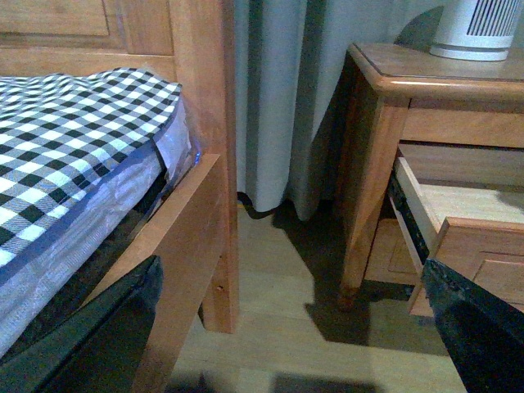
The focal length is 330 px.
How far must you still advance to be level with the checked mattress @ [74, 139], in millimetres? Something like 154 mm.
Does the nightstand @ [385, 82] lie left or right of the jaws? Right, as far as I can tell.
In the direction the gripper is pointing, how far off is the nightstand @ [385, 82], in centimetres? 36.6 cm more.
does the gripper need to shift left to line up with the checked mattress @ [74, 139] Yes
